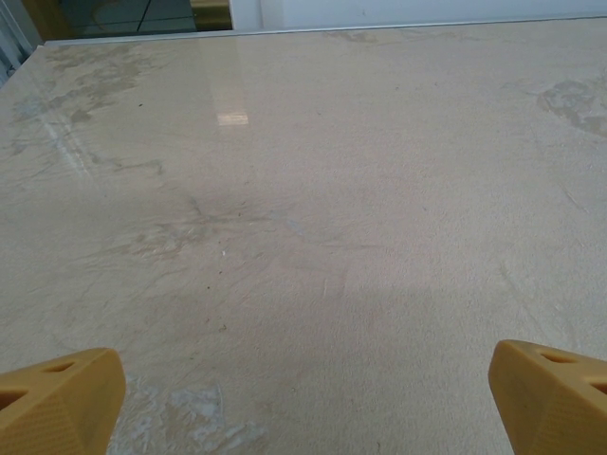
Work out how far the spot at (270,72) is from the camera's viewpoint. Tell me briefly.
32.8 cm or so.
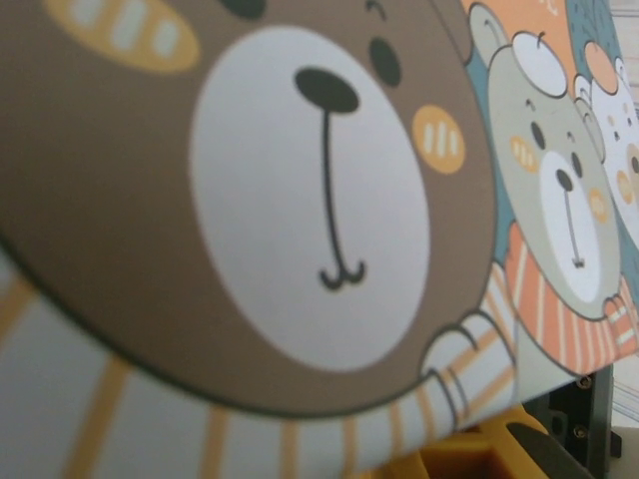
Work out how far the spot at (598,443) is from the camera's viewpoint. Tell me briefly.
12.3 cm or so.
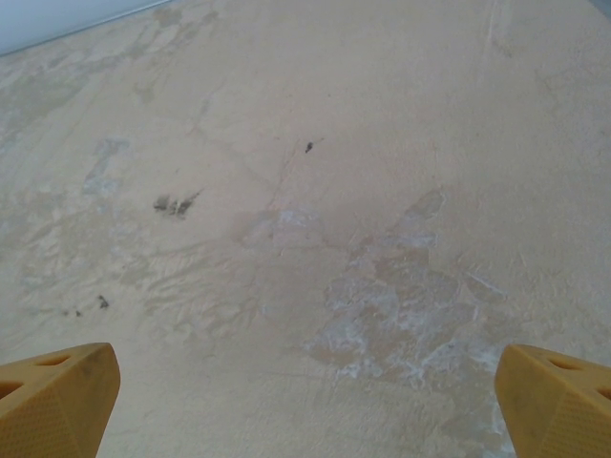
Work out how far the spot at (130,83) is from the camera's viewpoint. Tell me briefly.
33.8 cm or so.
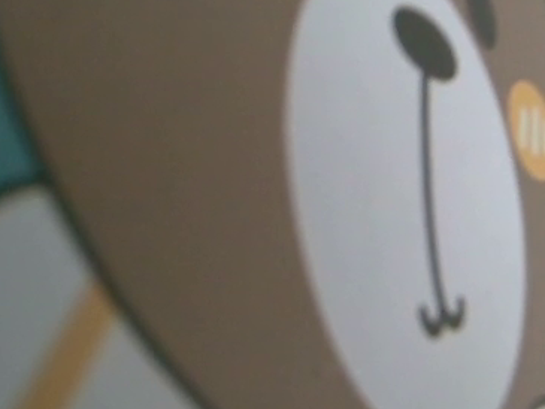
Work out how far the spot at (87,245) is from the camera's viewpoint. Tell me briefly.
2.6 cm or so.
